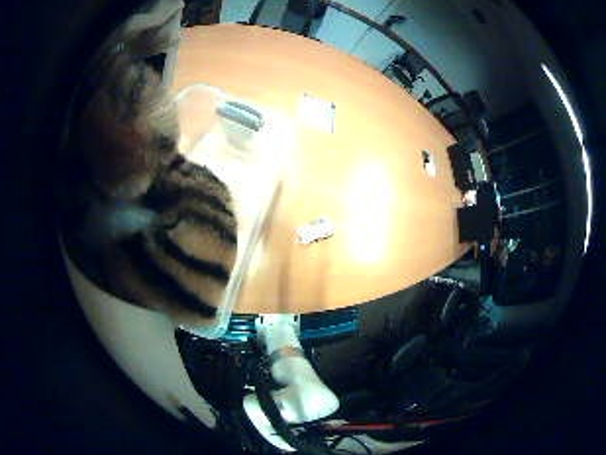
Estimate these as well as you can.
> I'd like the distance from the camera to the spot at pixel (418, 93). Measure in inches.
60.0
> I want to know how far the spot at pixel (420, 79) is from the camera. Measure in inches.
47.8
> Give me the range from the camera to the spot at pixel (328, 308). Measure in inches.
18.7
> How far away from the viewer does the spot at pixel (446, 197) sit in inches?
28.8
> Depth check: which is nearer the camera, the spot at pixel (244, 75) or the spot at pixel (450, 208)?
spot at pixel (244, 75)
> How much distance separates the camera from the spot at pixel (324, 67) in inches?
18.6
